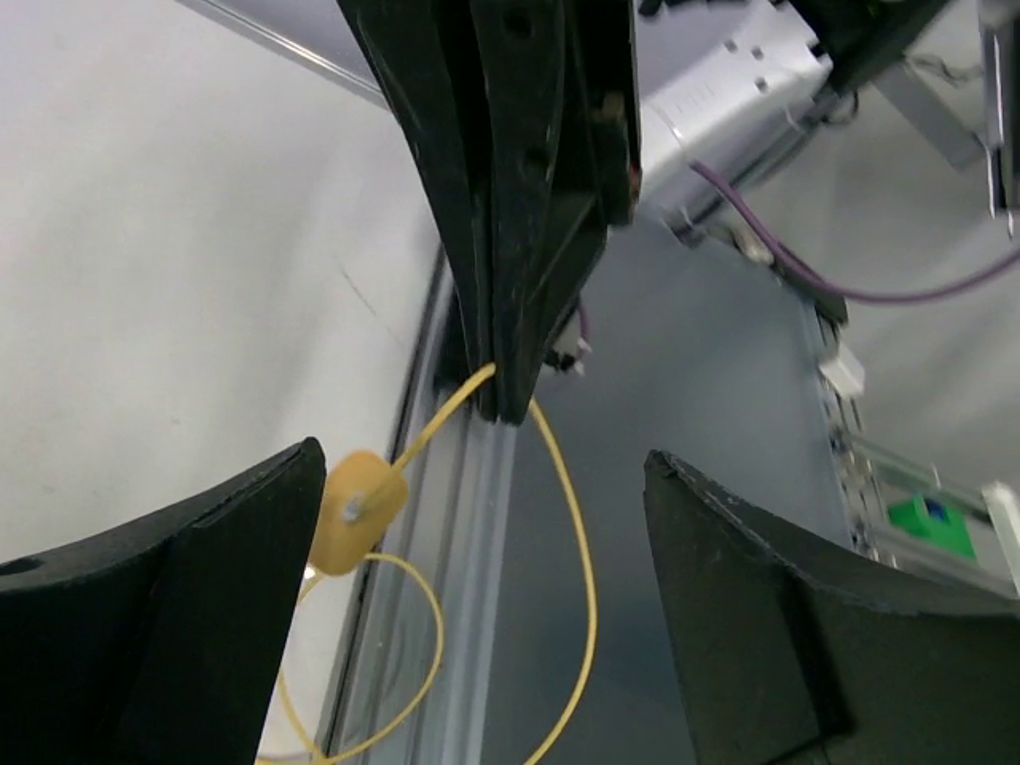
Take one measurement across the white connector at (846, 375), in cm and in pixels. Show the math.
Real size ≈ 6.0 cm
Opposite edges: (831, 357), (861, 393)
Size in the image = √((861 - 831)² + (393 - 357)²) = 47 px
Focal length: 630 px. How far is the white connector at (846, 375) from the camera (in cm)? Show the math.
Depth = focal length × real size / size in the image = 630 × 6.0 / 47 = 80.4 cm
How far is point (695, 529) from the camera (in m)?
0.11
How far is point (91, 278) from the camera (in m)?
0.41
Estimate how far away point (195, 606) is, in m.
0.09
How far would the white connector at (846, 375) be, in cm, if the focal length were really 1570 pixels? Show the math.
Depth = focal length × real size / size in the image = 1570 × 6.0 / 47 = 200.4 cm
